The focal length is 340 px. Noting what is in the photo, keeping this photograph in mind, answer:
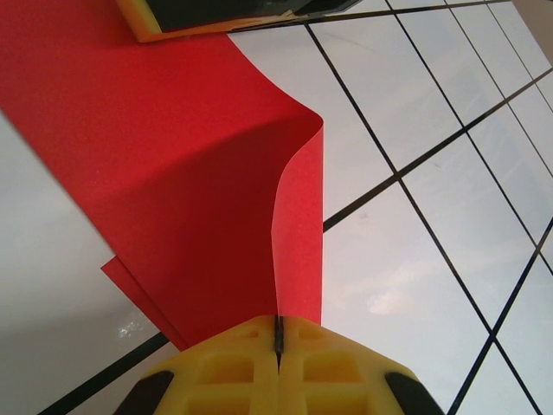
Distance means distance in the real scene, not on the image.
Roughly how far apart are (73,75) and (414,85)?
0.663 ft

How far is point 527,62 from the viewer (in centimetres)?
37.6

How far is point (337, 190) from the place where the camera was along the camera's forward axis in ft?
0.524

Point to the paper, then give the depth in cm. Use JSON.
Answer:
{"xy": [172, 172], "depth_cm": 12.0}

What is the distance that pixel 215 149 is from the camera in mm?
131

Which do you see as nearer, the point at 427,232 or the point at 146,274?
the point at 146,274

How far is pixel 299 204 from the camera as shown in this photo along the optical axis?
0.132 metres

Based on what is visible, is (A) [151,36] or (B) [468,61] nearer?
(A) [151,36]

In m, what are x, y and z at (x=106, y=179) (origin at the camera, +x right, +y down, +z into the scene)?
(-0.054, -0.009, 0.108)

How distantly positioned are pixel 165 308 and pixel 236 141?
69 millimetres

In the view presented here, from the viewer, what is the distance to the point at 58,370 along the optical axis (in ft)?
0.285

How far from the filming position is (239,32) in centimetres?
16.0

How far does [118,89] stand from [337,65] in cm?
12.1

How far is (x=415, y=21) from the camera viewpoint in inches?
10.38

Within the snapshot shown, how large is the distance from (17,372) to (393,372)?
0.289 ft

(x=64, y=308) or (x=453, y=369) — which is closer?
(x=64, y=308)

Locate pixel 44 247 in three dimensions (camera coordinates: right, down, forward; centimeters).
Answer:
(-6.5, 1.1, 9.4)

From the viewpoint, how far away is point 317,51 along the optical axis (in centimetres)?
18.6
